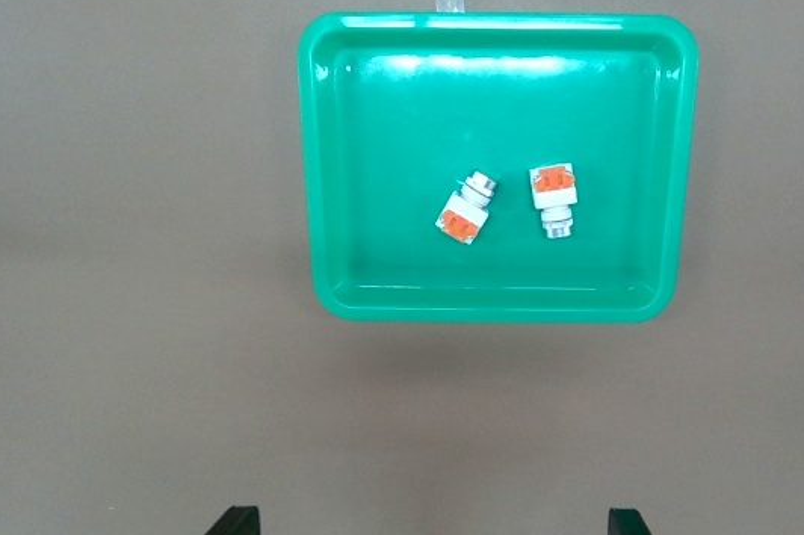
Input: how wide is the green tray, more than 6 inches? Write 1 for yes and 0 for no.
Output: 1
